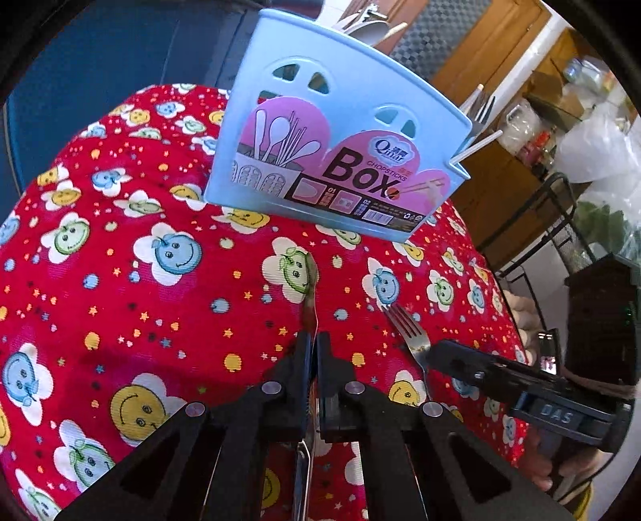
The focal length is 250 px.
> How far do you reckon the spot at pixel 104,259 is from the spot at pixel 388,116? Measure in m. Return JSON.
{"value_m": 0.174}
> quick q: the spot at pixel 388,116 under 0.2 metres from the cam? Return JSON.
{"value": true}
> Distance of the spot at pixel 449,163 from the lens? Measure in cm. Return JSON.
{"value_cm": 14.7}
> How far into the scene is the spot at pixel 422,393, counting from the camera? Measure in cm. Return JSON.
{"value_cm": 14.4}
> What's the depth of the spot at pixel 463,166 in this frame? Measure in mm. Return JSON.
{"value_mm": 1013}
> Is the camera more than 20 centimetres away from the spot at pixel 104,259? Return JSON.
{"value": false}
